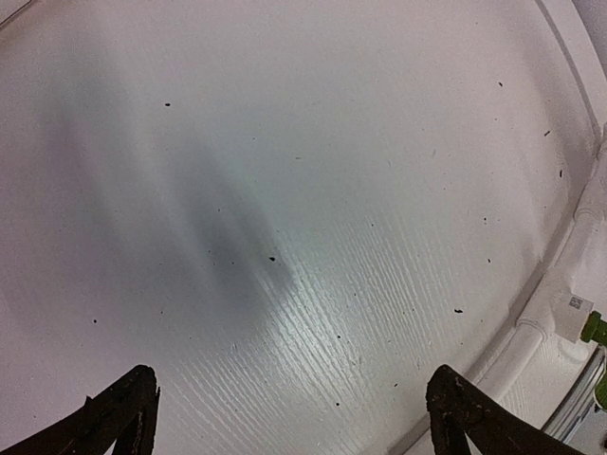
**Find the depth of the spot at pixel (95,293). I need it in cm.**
Roughly 13.9 cm.

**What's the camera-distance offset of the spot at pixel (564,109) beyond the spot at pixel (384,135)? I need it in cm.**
Roughly 7.5 cm.

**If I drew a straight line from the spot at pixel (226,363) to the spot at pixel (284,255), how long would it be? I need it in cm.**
Roughly 6.7 cm.

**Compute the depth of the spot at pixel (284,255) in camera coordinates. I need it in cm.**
Roughly 16.8 cm.

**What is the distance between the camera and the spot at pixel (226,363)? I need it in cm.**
Roughly 15.9 cm.

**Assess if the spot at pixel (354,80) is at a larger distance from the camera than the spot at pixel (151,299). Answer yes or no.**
Yes.

